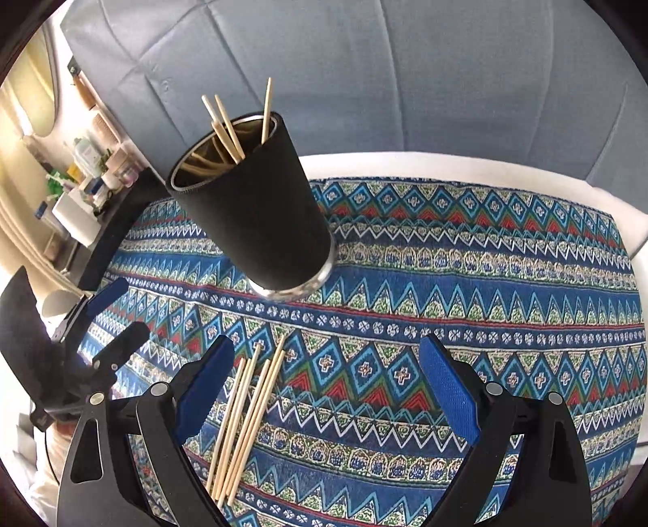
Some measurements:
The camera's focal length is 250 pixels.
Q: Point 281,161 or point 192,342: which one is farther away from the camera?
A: Point 192,342.
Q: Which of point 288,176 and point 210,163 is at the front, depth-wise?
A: Point 288,176.
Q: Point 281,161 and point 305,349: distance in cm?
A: 17.1 cm.
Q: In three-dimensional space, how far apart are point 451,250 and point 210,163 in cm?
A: 26.1 cm.
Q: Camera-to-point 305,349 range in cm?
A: 23.7 cm.
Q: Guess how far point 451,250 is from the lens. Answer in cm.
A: 24.4 cm.
